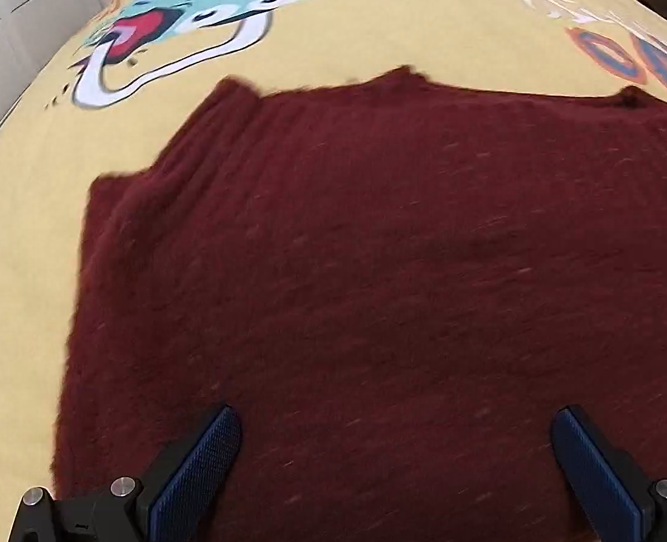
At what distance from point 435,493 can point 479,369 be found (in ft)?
0.128

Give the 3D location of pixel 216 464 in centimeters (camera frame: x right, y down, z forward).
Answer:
(-3.4, 5.1, 8.9)

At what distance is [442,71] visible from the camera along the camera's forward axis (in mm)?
196

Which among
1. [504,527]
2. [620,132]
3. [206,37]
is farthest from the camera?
[206,37]

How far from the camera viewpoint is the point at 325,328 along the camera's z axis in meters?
0.114

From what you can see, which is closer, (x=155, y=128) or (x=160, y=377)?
(x=160, y=377)

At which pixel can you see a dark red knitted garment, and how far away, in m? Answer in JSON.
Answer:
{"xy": [390, 284], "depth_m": 0.117}

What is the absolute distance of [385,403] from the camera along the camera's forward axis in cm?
10.1

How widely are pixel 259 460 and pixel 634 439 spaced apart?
0.388ft

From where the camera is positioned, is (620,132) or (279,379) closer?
(279,379)

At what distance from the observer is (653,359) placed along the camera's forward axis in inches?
3.66

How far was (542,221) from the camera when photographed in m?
0.121

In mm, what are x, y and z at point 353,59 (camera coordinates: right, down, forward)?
(8, -137, 216)

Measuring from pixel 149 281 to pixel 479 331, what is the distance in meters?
0.119

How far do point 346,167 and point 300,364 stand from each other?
76 mm

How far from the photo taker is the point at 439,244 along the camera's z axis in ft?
0.397

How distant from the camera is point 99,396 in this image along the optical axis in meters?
0.116

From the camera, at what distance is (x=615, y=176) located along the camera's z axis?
5.04 inches
